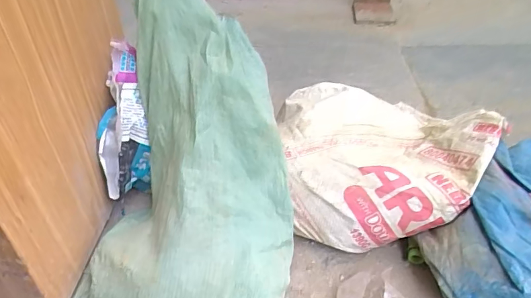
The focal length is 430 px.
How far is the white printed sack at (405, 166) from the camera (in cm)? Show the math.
Edges: (277, 124), (506, 124)
Actual span ≈ 46.7 cm
Span in the image = 506 − 277 = 229 px
Distance = focal length × actual span / span in the image = 430 × 46.7 / 229 = 87.7 cm
